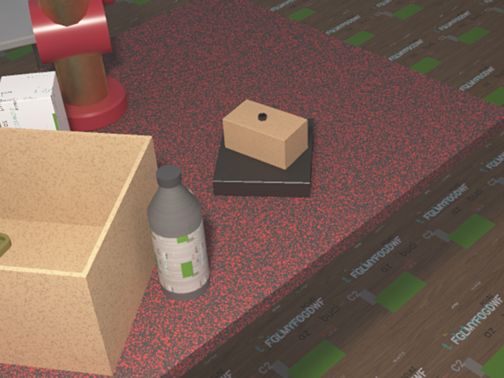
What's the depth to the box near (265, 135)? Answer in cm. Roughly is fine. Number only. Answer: 115
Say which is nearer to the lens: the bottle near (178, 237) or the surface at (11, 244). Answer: bottle near (178, 237)
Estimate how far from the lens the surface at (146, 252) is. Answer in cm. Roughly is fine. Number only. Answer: 102
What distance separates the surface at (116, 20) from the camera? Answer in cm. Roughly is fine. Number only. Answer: 342
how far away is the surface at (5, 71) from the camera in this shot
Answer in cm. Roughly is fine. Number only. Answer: 312
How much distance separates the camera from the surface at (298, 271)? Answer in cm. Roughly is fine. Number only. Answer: 104
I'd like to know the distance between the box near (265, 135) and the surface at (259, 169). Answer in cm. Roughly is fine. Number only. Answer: 6
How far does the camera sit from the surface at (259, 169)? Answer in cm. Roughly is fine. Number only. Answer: 117
